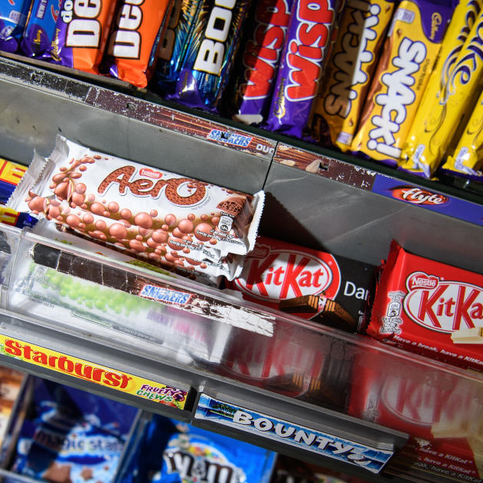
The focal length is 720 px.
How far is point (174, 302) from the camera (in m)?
0.37
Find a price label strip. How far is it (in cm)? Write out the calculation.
Location: (290, 433)
Edge pixels: (197, 406), (385, 461)
Size in pixels = sqrt((385 - 197)^2 + (461 - 406)^2) = 196 px
Actual size ≈ 10.0 cm
Depth = focal length * actual size / size in pixels = 720 * 10.0 / 196 = 36.7 cm
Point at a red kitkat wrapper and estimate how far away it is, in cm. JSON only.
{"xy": [460, 317], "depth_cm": 41.9}
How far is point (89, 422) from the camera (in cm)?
55.0
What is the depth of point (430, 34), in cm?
43.3
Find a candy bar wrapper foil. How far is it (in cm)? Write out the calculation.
Location: (143, 208)
Edge pixels: (27, 177), (253, 240)
Size in pixels = sqrt((253 - 27)^2 + (240 - 177)^2) = 235 px
Actual size ≈ 13.4 cm
Depth = focal length * actual size / size in pixels = 720 * 13.4 / 235 = 41.1 cm
